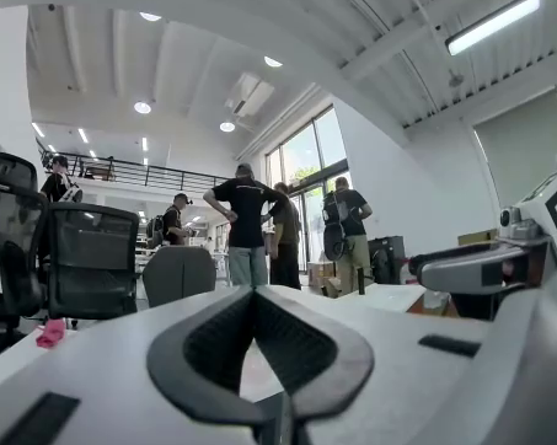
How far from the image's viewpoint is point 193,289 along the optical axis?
1.02 m

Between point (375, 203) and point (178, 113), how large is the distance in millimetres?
7104

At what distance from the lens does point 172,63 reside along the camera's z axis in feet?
11.98

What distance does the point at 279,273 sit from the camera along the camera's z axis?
195.5cm

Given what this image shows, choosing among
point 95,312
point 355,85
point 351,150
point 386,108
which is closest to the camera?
point 95,312

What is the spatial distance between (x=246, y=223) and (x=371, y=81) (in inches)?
89.66

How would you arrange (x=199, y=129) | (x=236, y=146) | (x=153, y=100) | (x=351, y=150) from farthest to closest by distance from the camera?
(x=236, y=146)
(x=199, y=129)
(x=153, y=100)
(x=351, y=150)

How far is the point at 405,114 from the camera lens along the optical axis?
2.48m

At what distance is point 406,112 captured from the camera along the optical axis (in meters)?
2.42

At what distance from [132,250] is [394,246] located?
3023 millimetres

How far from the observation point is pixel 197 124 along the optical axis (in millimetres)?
6198

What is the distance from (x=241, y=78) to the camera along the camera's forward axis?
14.118 ft

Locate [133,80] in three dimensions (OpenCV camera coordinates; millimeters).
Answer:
(-4626, -4536, 3818)

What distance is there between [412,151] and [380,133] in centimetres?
78.7

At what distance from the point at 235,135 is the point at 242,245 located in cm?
698.3

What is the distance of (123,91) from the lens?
4.08 meters

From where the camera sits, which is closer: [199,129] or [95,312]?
[95,312]

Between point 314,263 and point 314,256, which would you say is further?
point 314,256

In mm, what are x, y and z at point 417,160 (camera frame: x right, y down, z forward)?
(2521, -1022, 2869)

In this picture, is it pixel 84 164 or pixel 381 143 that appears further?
pixel 84 164

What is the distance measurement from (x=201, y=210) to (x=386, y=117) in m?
6.60

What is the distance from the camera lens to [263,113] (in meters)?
6.18

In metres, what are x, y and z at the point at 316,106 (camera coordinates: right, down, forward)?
(1.209, -3.368, 4.812)
